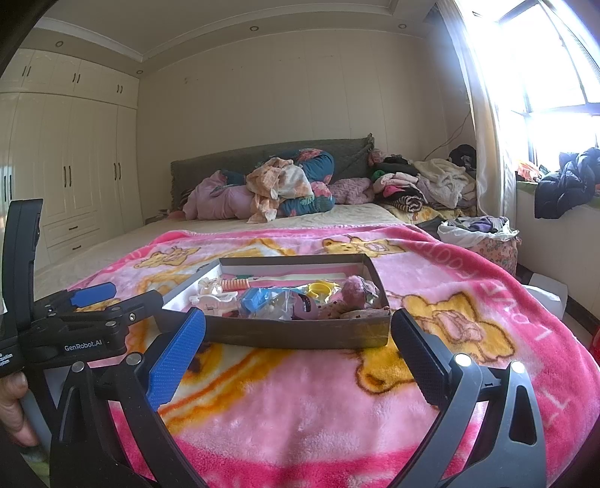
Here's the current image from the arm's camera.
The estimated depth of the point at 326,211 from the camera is 1391 mm.
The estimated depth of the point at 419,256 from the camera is 468 mm.
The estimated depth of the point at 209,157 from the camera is 2185 mm.
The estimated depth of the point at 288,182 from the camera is 1307 mm.
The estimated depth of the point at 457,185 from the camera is 1346 mm.
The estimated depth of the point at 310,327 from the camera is 221 mm.
